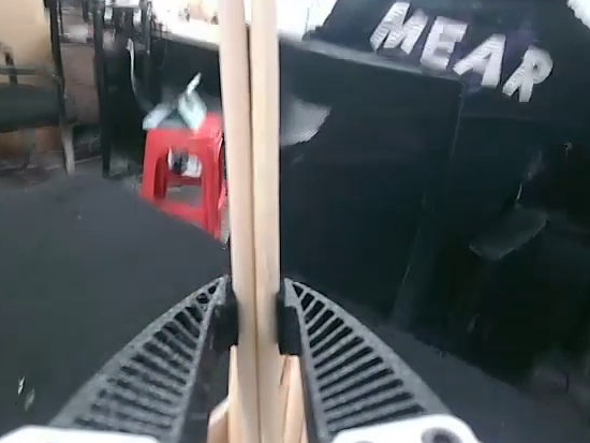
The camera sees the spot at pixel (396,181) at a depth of 0.596 m.
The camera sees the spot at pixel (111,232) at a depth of 0.498 m.
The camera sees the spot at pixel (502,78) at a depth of 0.556 m.
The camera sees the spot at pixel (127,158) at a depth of 1.688 m.
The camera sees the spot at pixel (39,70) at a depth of 1.562 m.
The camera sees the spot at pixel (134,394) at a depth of 0.086 m.
